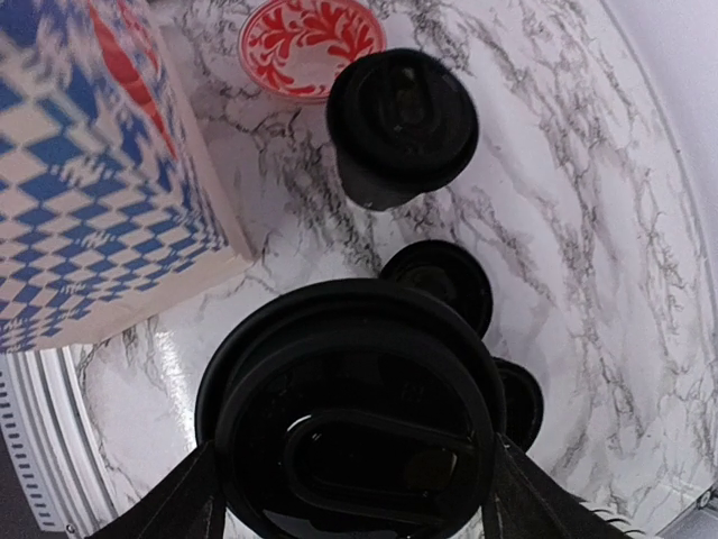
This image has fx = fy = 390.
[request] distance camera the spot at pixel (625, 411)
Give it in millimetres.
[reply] Around 317 mm.
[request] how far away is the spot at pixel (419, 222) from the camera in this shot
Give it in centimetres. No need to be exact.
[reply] Roughly 31 cm from the viewpoint.
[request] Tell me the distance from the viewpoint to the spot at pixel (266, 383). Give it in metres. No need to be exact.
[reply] Around 0.08 m.
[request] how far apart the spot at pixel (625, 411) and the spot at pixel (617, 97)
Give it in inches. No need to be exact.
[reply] 14 in or so.
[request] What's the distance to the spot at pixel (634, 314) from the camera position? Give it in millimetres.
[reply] It's roughly 329 mm from the lens.
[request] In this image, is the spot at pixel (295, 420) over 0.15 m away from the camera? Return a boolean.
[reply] False
